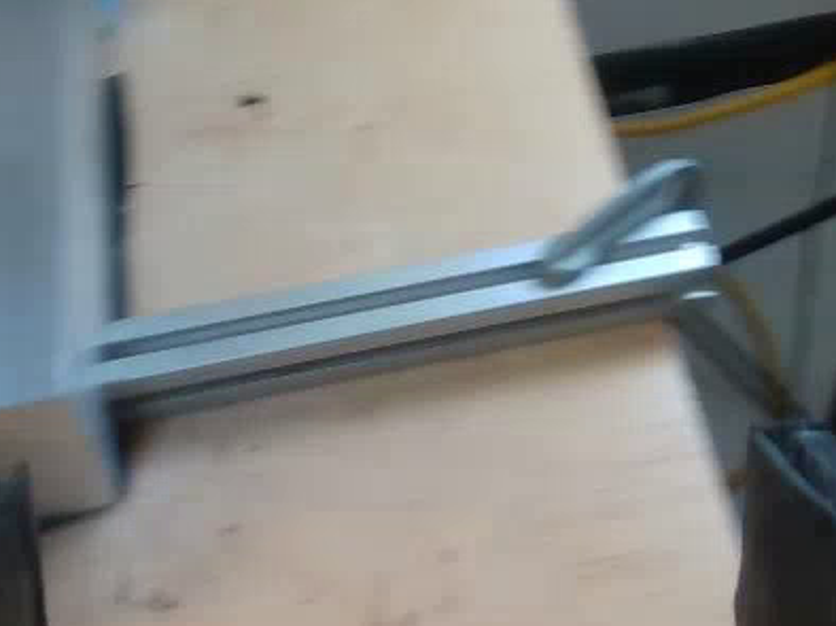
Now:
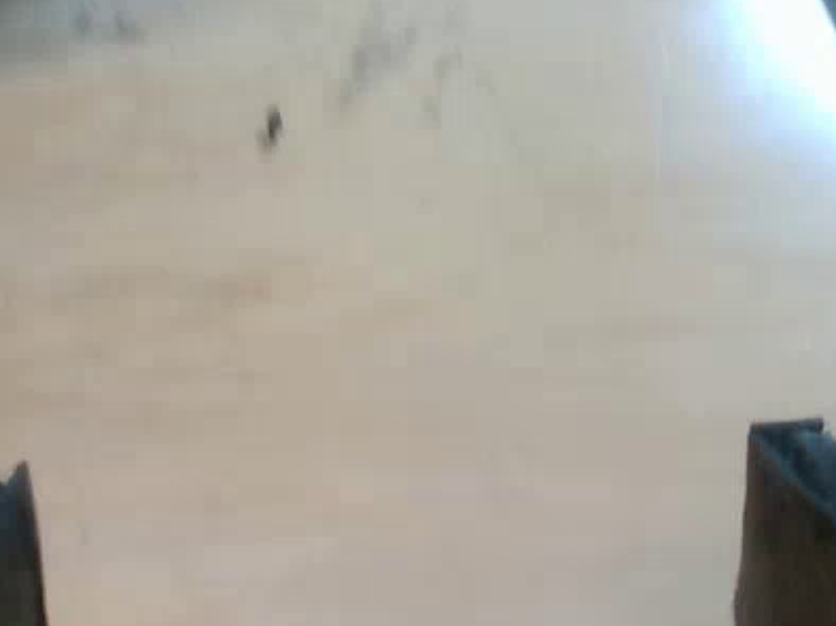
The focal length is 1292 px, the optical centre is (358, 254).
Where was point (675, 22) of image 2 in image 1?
[641, 619]
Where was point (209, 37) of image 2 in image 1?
[238, 608]
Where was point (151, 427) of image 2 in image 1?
out of view
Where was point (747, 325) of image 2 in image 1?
out of view
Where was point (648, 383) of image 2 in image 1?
out of view
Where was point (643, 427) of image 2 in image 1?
out of view
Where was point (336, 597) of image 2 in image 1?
out of view
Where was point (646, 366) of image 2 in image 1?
out of view
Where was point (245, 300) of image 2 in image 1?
out of view
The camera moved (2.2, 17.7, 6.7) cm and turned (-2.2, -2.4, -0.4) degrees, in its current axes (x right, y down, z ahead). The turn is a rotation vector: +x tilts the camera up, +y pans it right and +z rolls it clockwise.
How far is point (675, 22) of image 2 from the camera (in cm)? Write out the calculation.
In image 1: (641, 619)
Lens distortion: small
Corrected for the turn = (641, 619) rotated by (2.2, 2.4, 0.4) degrees = (693, 571)
Parallax in y = 571 - 22 = 549 px
Pixels from centre = 571 - 254 = 317 px
Depth = (focal length * move down - pixels from centre * move ahead) / parallax = (1292 * 17.7 - 317 * 6.7) / 549 = (22868.4 - 2123.9) / 549 = 20744.5 / 549 = 37.8 cm
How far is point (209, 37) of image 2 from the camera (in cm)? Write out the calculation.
In image 1: (238, 608)
Lens distortion: small
Corrected for the turn = (238, 608) rotated by (2.2, 2.4, 0.4) degrees = (291, 554)
Parallax in y = 554 - 37 = 517 px
Pixels from centre = 554 - 254 = 300 px
Depth = (focal length * move down - pixels from centre * move ahead) / parallax = (1292 * 17.7 - 300 * 6.7) / 517 = (22868.4 - 2010) / 517 = 20858.4 / 517 = 40.3 cm
